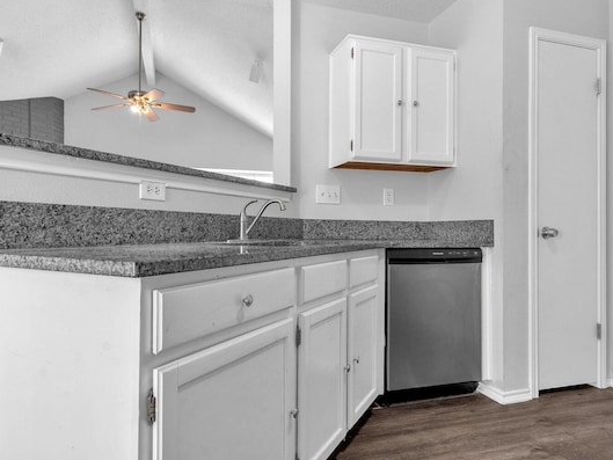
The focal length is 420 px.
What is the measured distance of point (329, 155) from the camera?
261cm

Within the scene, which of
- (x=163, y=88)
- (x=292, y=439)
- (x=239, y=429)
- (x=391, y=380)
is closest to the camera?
(x=239, y=429)

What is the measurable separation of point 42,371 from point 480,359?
82.3 inches

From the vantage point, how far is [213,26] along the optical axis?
13.3ft

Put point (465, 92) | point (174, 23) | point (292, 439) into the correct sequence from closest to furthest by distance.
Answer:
1. point (292, 439)
2. point (465, 92)
3. point (174, 23)

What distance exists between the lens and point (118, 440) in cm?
75

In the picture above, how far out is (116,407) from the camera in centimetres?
75

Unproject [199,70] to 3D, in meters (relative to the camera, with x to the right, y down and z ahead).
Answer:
(-1.38, -2.07, 5.41)

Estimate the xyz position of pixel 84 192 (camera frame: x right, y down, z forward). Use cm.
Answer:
(-72, -12, 133)

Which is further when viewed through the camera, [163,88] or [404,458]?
[163,88]

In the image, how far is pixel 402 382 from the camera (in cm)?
211

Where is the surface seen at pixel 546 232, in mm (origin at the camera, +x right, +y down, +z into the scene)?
(1307, 13, 2325)

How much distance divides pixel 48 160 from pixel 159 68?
5.57m

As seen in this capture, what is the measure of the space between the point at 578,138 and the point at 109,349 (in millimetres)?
2600

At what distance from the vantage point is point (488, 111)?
2332mm

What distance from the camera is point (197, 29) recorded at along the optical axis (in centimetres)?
427

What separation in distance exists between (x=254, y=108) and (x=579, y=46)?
4153 mm

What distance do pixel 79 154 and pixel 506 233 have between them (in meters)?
2.03

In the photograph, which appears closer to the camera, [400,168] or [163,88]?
[400,168]

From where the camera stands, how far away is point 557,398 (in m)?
2.28

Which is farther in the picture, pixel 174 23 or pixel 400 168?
pixel 174 23

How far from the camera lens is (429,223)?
280cm

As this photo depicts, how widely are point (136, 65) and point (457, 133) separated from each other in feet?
16.6
